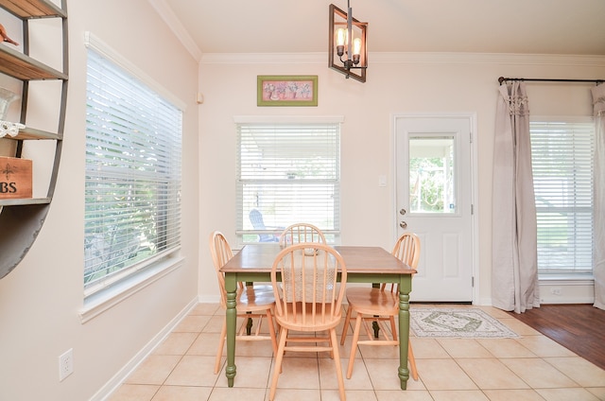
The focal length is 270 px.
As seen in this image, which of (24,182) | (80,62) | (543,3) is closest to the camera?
(24,182)

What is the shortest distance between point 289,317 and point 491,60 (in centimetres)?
343

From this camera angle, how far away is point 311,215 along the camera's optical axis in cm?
309

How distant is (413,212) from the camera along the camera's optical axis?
120 inches

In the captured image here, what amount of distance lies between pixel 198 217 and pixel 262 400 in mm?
2007

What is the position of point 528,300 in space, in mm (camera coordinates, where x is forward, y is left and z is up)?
(2906, -2415, -1064)

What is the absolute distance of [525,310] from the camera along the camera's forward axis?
9.36ft

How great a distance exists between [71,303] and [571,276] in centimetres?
454

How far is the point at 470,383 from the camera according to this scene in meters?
1.76

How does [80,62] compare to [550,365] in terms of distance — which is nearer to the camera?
[80,62]

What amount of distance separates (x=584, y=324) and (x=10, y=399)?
413 cm

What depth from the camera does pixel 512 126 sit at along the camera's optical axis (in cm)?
291

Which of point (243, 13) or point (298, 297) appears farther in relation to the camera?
point (243, 13)

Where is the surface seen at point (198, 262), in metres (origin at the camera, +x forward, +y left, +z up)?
(3.10, 1.18, -0.70)

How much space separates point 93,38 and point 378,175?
8.57 ft

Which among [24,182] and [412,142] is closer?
[24,182]

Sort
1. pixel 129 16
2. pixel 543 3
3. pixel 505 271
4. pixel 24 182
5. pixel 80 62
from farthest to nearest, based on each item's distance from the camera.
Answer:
pixel 505 271, pixel 543 3, pixel 129 16, pixel 80 62, pixel 24 182

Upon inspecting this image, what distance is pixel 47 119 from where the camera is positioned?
4.12ft

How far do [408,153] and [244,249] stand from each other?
6.79ft

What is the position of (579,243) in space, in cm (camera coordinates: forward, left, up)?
(308, -313, -49)

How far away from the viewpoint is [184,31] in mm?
2600

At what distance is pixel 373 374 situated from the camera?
5.98 feet

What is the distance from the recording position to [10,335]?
1.10m
